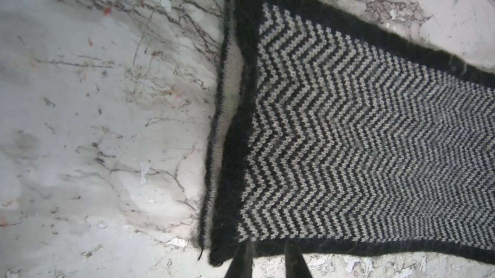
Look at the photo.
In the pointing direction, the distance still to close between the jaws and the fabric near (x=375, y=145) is 10.5 cm.
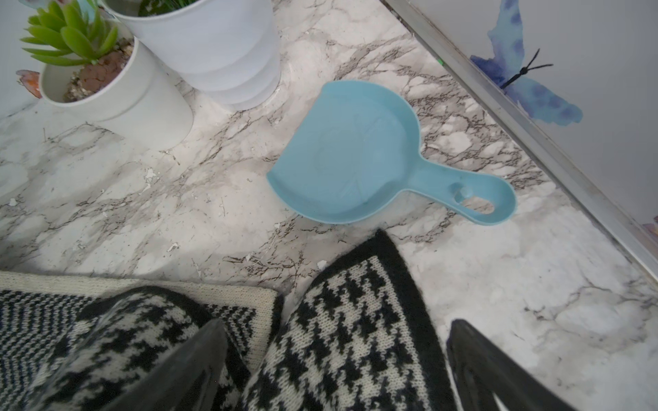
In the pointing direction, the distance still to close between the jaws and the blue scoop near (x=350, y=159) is 16.5 cm.
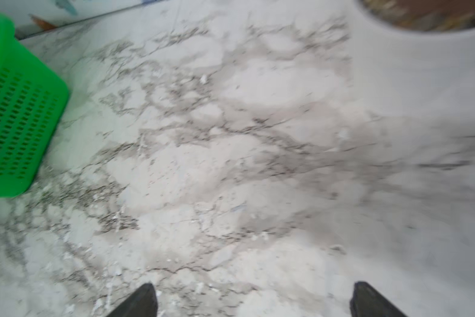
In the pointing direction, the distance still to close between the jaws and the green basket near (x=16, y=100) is 23.2 cm.
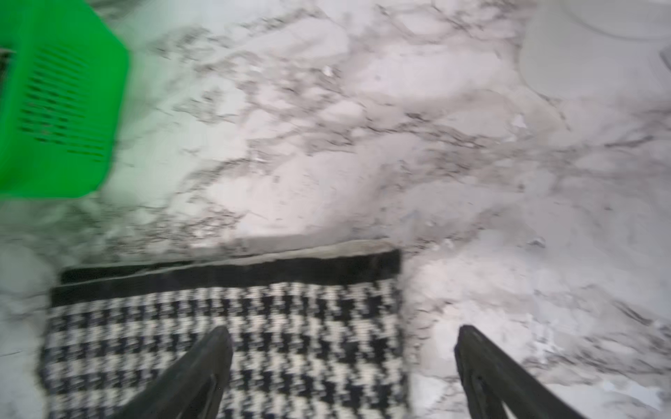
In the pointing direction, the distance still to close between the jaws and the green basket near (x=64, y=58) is 19.7 cm.
